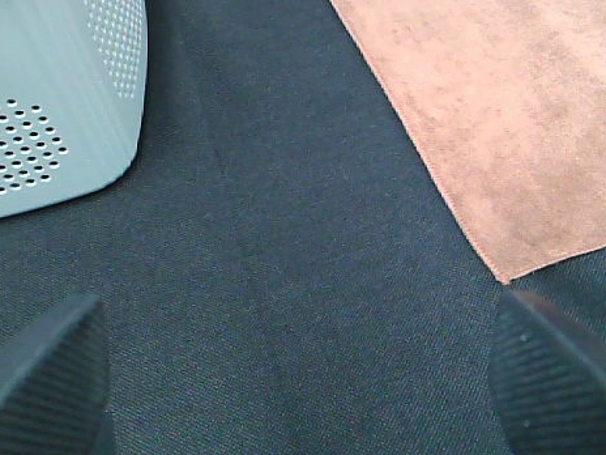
(1) What's the camera's distance to pixel (392, 377) (cm)? No need to be exact. Format: JSON
Solution: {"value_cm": 37}
(2) what is distance of pixel (101, 132) to the camera
Give it in cm. No need to be exact. Format: JSON
Solution: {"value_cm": 43}
(3) what is distance of pixel (216, 277) to the camera
Give it in cm. No need to be exact. Format: JSON
Solution: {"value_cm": 42}
(4) How far are pixel (101, 132) and pixel (346, 387) from each other (cm)? No need to be exact. Format: JSON
Solution: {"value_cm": 23}
(5) Depth to pixel (601, 209), please. Give it in cm. No need to be exact. Format: JSON
Solution: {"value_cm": 42}
(6) How far is pixel (405, 251) from where the picture was taken (cm)? No need to be exact. Format: JSON
Solution: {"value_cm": 42}
(7) how far away is pixel (346, 387) from the camera in this shot
Give it in cm. No need to be exact. Format: JSON
Solution: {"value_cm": 37}
